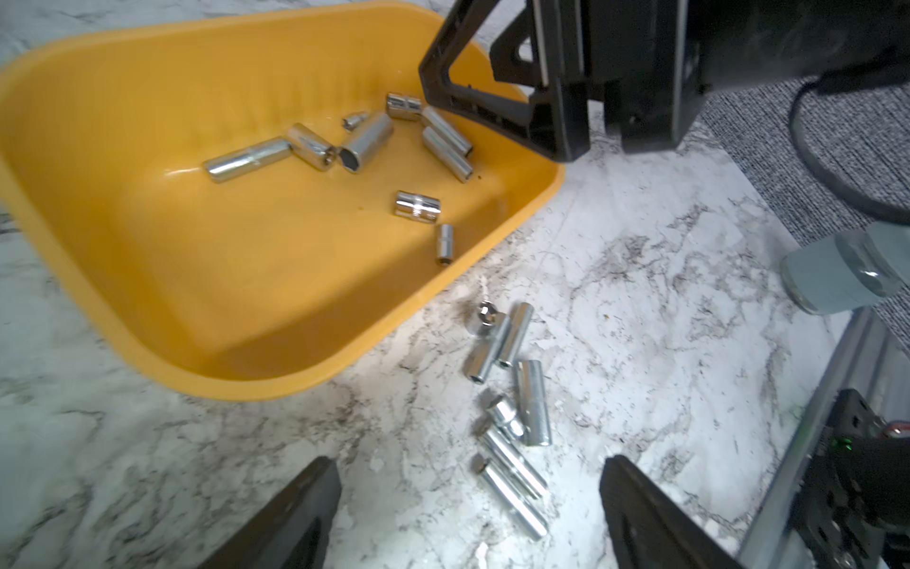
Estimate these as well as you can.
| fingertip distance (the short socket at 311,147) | 19.1 cm |
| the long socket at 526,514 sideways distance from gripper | Right: 3.2 cm |
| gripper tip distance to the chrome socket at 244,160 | 19.2 cm |
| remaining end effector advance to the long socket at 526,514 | 3.7 cm |
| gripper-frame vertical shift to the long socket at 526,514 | Down: 8.5 cm |
